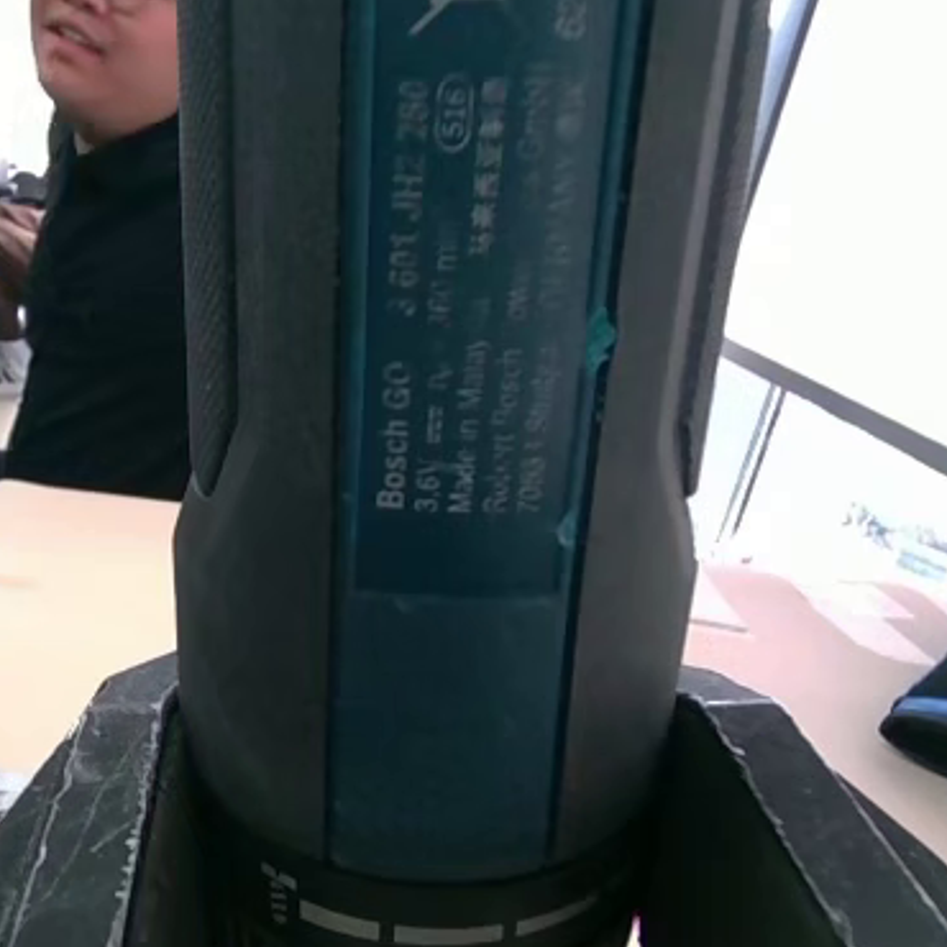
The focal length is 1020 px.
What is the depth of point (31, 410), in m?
0.929
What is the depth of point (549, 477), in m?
0.061
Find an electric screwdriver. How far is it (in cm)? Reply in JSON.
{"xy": [469, 170], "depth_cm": 5.7}
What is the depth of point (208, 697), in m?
0.072
